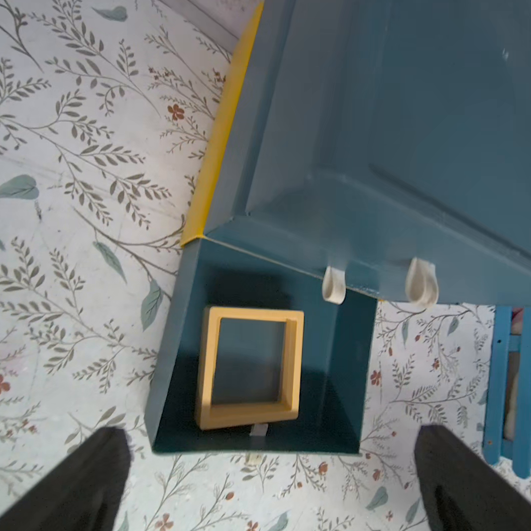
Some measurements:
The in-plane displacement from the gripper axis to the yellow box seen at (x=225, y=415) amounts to 47mm left and 155mm down.
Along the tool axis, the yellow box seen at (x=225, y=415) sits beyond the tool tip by 134mm.
